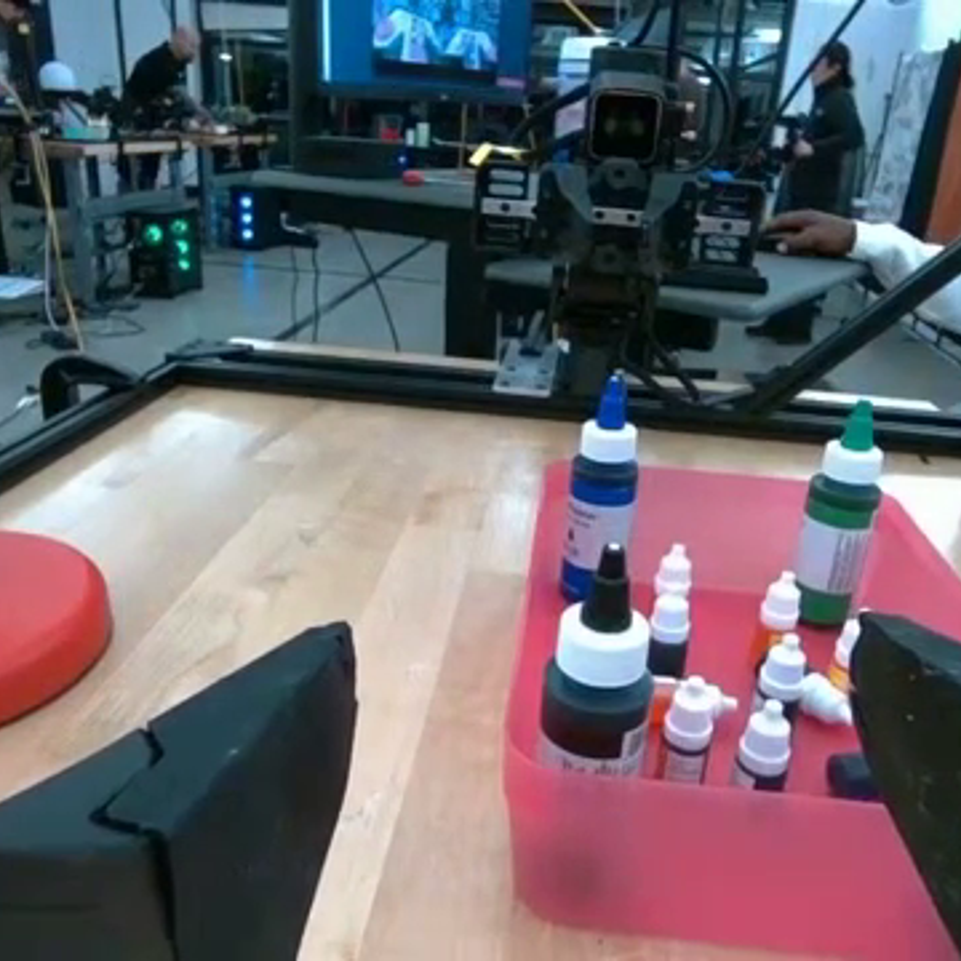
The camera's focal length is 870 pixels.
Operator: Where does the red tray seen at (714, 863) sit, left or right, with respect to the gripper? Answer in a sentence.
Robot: In this image, the red tray seen at (714, 863) sits on the gripper's right.
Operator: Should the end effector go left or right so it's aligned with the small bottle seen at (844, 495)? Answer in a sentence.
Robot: The small bottle seen at (844, 495) lies to the gripper's right.
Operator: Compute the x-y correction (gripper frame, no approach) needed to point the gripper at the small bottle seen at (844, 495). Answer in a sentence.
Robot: The alignment correction needed for the small bottle seen at (844, 495) in the end effector's frame is 5.9 in right and 3.6 in down.
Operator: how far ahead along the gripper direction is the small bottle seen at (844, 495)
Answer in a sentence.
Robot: Projected onto the approach axis, the distance from the fingertips to the small bottle seen at (844, 495) comes to 11.9 in.
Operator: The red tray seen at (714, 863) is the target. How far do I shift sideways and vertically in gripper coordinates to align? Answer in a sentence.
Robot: In the gripper frame, pointing the fingers straight at the red tray seen at (714, 863) calls for a shift of 1.9 in right and 5.4 in down.
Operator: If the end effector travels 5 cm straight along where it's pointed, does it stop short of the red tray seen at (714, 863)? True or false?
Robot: True
